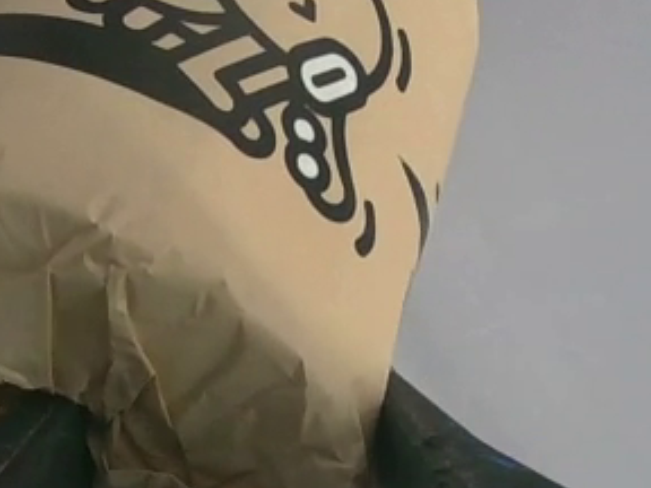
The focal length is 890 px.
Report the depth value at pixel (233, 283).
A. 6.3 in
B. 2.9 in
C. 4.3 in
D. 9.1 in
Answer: C
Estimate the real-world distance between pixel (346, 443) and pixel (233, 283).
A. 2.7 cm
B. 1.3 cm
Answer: A
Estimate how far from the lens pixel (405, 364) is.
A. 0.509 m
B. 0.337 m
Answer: B
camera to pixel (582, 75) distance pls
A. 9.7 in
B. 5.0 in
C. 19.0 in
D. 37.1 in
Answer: A
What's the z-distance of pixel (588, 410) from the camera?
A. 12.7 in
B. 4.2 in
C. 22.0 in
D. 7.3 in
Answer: A
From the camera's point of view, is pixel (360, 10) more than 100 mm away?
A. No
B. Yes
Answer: B
